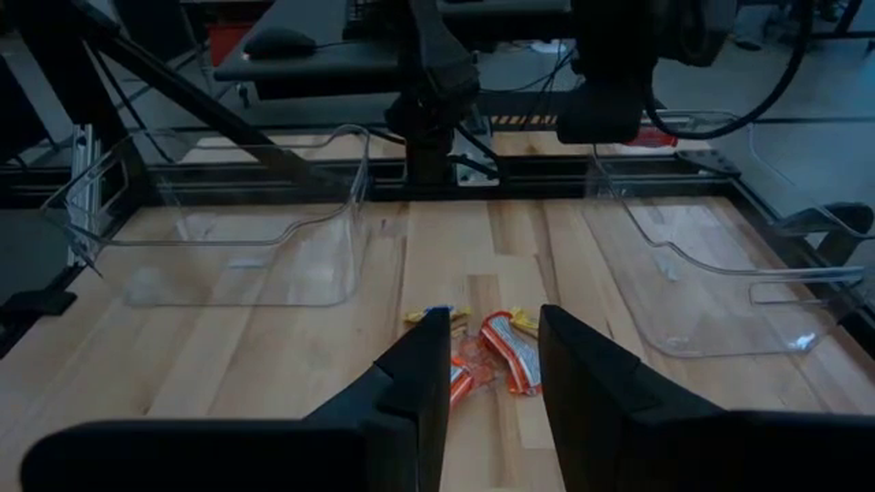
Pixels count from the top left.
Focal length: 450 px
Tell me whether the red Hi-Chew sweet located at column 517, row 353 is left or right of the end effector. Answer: right
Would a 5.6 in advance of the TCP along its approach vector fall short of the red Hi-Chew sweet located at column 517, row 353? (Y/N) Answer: Y
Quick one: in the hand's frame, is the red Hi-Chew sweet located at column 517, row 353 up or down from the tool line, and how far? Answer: 5.5 in down
